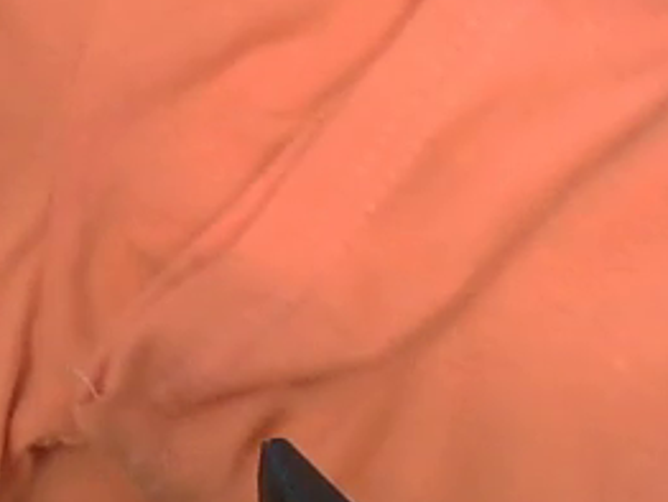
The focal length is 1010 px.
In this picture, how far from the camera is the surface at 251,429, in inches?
The camera is 8.4 in from the surface at 251,429.
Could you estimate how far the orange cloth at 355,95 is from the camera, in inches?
Looks like 8.7 in.
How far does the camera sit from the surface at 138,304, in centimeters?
Its depth is about 21.5 cm.
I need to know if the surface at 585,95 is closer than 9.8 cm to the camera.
no
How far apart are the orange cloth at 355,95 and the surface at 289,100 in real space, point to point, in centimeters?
It comes to 1.4 cm.
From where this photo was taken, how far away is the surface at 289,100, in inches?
It's roughly 8.7 in from the lens.
